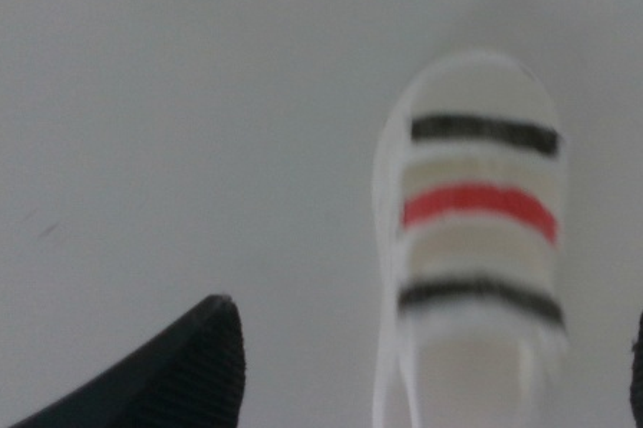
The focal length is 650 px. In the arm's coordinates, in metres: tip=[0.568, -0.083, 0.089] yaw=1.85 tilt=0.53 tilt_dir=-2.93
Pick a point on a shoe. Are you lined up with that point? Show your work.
Shoe: at (477, 234)
Going straight down, the gripper lands at: (421, 332)
Error right in the picture ≈ 0.014 m
Error up in the picture ≈ 0.024 m
Picture right, in the arm's axes = (cos(yaw), sin(yaw)) = (cos(1.85), sin(1.85)) = (-0.276, 0.961)
Picture up, in the arm's axes = (-sin(yaw), cos(yaw)) = (-0.961, -0.276)
Move = error right × picture right + error up × picture up = 0.014 × (-0.276, 0.961) + 0.024 × (-0.961, -0.276) = (-0.027, 0.007) m
Goal = tip + move = (0.568, -0.083) + (-0.027, 0.007) = (0.541, -0.076) m
Distance to move = √((-0.027)² + 0.007²) = 0.028 m
Lined up (within 0.02 m)? 0.028 ≥ 0.02, so no
